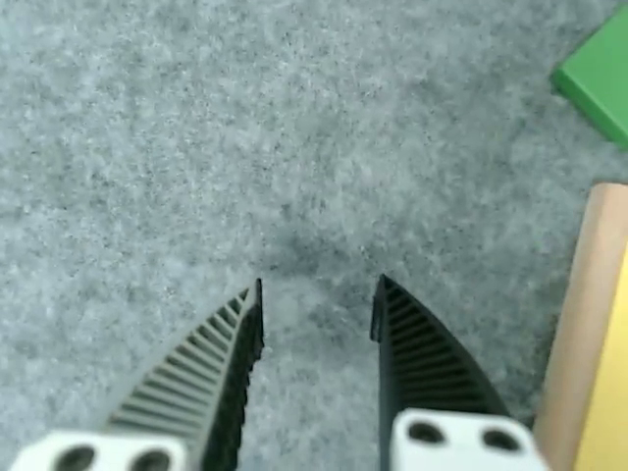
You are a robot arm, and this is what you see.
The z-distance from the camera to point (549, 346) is 5.3 in.
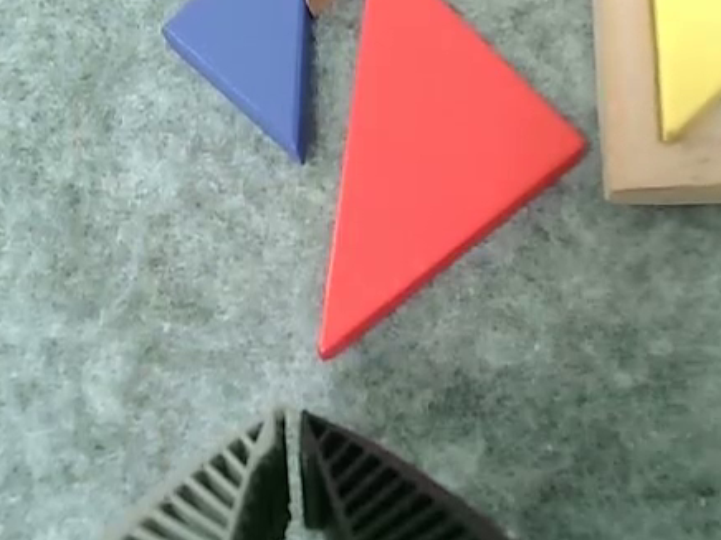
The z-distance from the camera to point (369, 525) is 3.8 in.
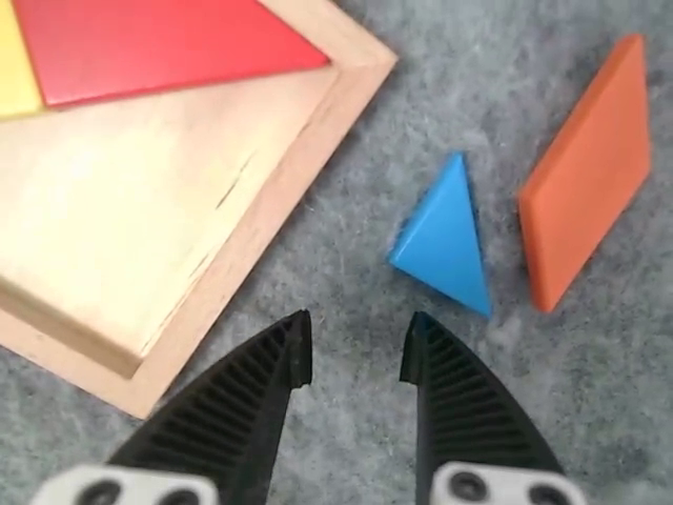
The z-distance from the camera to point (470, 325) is 5.7 in.
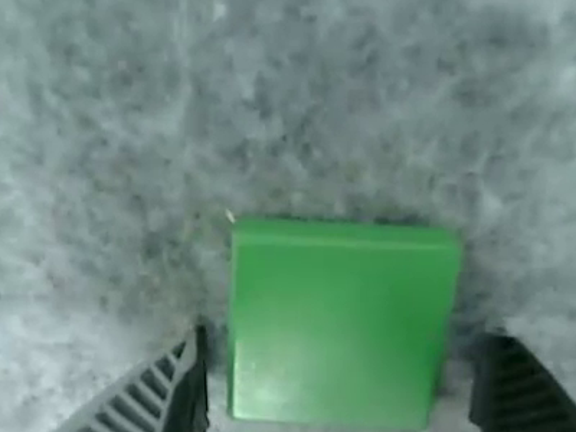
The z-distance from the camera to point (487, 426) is 3.7 in.
